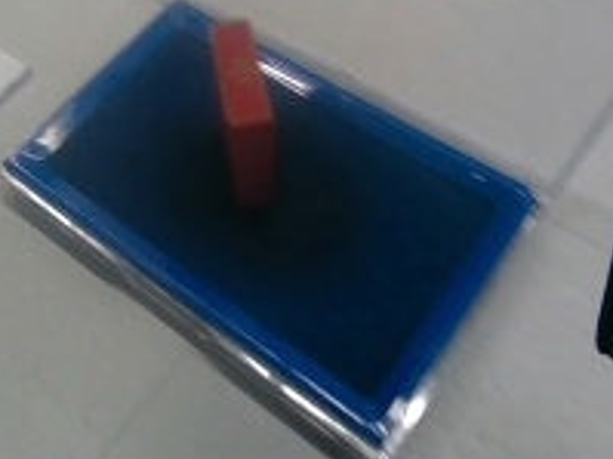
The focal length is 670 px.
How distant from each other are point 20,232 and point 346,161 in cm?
10.2

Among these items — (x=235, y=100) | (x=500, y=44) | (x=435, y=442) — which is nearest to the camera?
(x=235, y=100)

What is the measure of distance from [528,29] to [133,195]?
150mm

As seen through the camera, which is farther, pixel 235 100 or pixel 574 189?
pixel 574 189

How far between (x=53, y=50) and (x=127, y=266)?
3.95 inches

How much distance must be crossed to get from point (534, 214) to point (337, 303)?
6.0 centimetres

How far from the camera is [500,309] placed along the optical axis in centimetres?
19.7

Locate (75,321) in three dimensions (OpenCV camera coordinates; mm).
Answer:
(-67, 27, 188)

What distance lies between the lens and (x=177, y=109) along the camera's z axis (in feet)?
0.666

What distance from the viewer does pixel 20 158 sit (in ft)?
0.630

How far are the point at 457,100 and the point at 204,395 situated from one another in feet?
0.411

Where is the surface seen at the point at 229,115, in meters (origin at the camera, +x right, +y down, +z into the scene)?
(-0.018, -0.027, 0.155)

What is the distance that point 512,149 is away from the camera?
0.221 meters

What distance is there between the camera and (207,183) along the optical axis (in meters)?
0.192

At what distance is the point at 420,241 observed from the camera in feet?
0.615

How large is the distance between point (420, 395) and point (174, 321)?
0.069m

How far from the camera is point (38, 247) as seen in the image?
0.648 feet

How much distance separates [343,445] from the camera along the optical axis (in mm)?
178

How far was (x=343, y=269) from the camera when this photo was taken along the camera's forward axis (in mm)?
183

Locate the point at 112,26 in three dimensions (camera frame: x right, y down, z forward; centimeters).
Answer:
(-7.2, -7.6, 23.7)

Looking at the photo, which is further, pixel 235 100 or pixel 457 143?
pixel 457 143

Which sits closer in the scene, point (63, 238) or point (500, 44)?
point (63, 238)

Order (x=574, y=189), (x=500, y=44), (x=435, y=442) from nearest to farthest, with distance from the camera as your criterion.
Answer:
1. (x=435, y=442)
2. (x=574, y=189)
3. (x=500, y=44)
